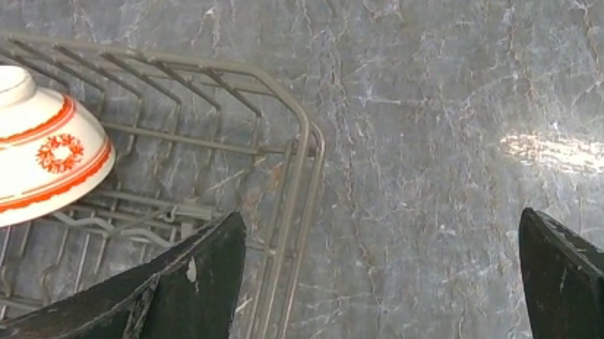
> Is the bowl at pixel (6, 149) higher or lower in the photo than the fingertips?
In the photo, the bowl at pixel (6, 149) appears higher than the fingertips.
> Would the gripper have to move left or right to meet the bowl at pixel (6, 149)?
I'd say left.
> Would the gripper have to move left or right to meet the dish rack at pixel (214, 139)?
I'd say left.
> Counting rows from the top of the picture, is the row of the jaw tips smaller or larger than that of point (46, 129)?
The row number is larger for the jaw tips.
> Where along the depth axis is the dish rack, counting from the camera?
Somewhere near 38.5 cm.
